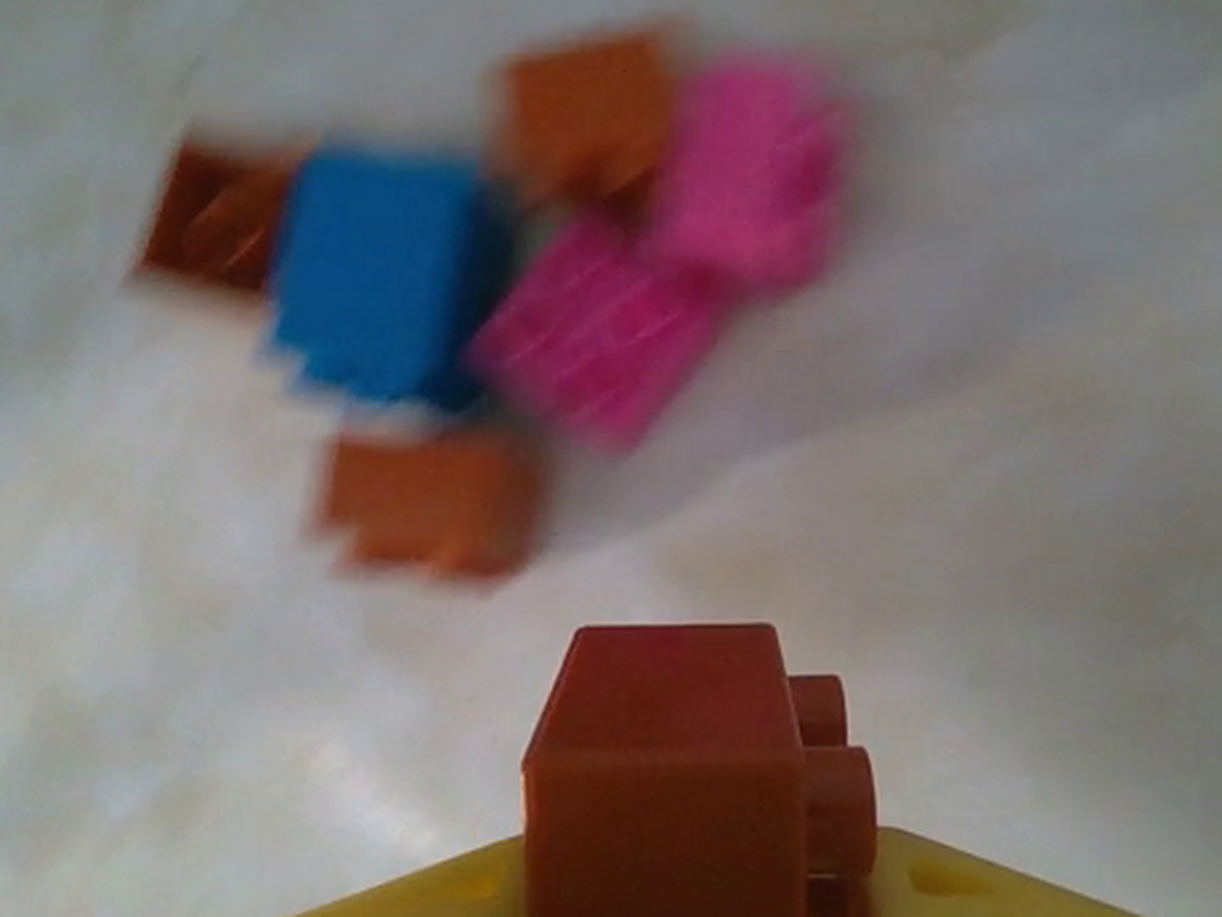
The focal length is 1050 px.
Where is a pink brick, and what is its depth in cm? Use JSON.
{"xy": [593, 338], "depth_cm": 18.3}
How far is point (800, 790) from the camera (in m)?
0.072
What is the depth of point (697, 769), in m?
0.071
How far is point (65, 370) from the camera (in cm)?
22.6
